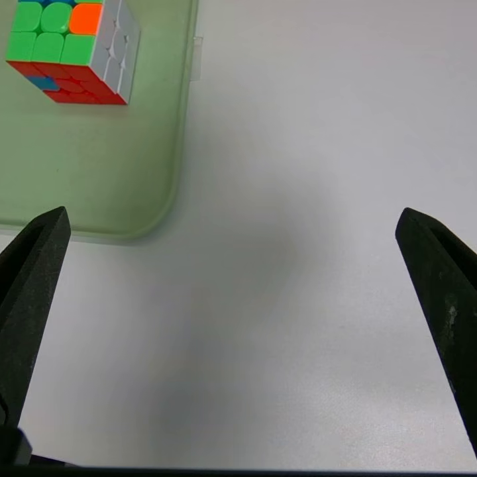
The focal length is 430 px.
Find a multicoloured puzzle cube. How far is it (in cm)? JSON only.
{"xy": [74, 40], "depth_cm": 23.7}
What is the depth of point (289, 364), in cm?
24.6
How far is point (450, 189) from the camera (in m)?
0.239
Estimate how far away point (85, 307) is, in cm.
27.7
